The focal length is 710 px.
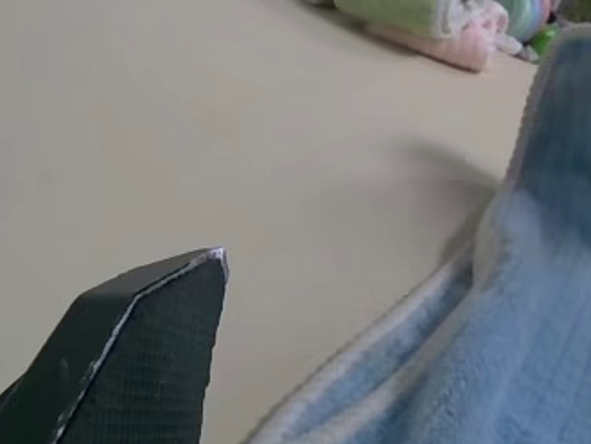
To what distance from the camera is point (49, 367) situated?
7.0 cm

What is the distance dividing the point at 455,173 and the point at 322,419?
250mm

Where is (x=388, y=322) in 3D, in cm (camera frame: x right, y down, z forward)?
(3.6, 3.9, 27.1)

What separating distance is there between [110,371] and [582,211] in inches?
13.07

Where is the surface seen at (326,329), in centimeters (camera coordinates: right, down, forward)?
(1.2, 4.0, 26.3)

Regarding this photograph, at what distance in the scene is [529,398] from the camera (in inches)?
9.53

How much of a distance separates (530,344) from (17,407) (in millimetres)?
233

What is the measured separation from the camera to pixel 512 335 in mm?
264

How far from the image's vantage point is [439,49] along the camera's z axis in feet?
2.200

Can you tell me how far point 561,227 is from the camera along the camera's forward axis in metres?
0.351

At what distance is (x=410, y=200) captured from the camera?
1.247ft

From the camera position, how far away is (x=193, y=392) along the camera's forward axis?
0.092 m

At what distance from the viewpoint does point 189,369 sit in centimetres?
9.1

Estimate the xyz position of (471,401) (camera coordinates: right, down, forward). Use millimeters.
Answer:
(57, 59, 226)

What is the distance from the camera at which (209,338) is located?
0.099 metres

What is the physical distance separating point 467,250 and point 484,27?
465mm
